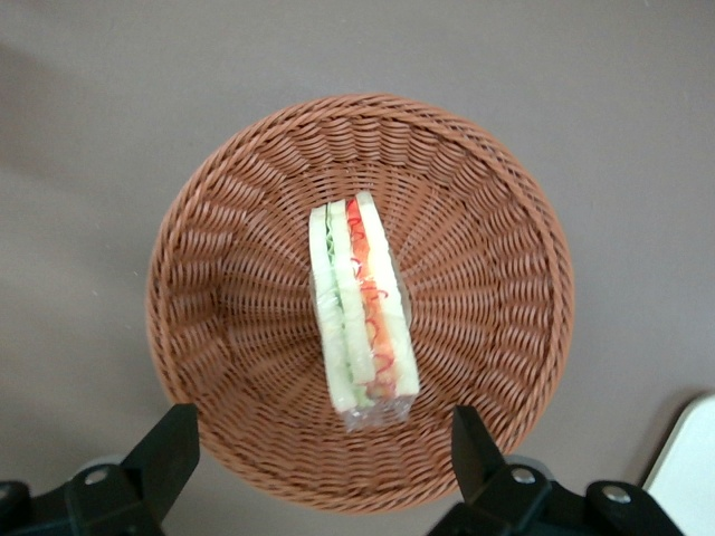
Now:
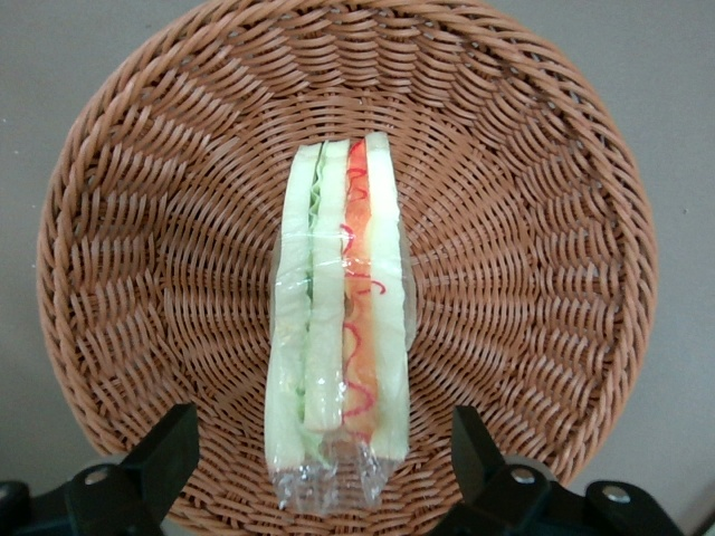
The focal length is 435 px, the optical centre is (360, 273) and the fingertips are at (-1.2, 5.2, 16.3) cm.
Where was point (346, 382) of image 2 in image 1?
[374, 353]
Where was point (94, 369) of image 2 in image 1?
[192, 389]
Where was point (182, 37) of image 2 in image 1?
[227, 154]
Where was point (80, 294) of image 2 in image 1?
[176, 337]
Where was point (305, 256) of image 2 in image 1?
[332, 282]
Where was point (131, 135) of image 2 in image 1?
[198, 222]
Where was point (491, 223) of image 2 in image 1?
[453, 238]
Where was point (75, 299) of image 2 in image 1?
[173, 341]
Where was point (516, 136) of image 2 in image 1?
[458, 177]
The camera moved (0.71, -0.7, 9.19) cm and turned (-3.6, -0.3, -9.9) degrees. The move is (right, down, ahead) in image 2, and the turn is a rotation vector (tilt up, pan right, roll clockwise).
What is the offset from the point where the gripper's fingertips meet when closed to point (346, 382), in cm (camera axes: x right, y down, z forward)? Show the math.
Same point in image 1: (374, 353)
Lens distortion: small
With the camera's turn undone = (374, 353) rotated by (3.6, 0.3, 9.9) degrees = (365, 327)
Disparity in y = 327 − 382 = -55 px
Pixels from centre = 327 − 273 = 54 px
Depth = (focal length × move down − pixels from centre × move ahead) / disparity = (435 × (-0.7) − 54 × 9.19) / (-55) = (-304.5 − 496.26) / (-55) = -800.76 / (-55) = 14.6 cm
Right of the camera = (x − centre x) × depth / focal length = (346 − 360) × 14.6 / 435 = -0.5 cm
Down from the camera = (y − centre y) × depth / focal length = (382 − 273) × 14.6 / 435 = 3.7 cm
From the fingertips = (right, down, depth) − fingertips = (-0.5, 3.7, 14.6) − (-1.2, 5.2, 16.3) = (0.7, -1.5, -1.7) cm
Would closing now pinch that exact spot? no
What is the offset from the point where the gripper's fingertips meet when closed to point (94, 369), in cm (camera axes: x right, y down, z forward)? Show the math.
Same point in image 1: (192, 389)
Lens distortion: small
With the camera's turn undone = (192, 389) rotated by (3.6, 0.3, 9.9) degrees = (182, 330)
Disparity in x = 182 − 94 = 88 px
Pixels from centre = 182 − 360 = -178 px
Depth = (focal length × move right − pixels from centre × move ahead) / disparity = (435 × 0.71 − (-178) × 9.19) / 88 = (308.85 − (-1635.82)) / 88 = 1944.67 / 88 = 22.1 cm
Right of the camera = (x − centre x) × depth / focal length = (94 − 360) × 22.1 / 435 = -13.5 cm
Down from the camera = (y − centre y) × depth / focal length = (369 − 273) × 22.1 / 435 = 4.9 cm
From the fingertips = (right, down, depth) − fingertips = (-13.5, 4.9, 22.1) − (-1.2, 5.2, 16.3) = (-12.3, -0.3, 5.8) cm
Would closing now pinch that exact spot? no
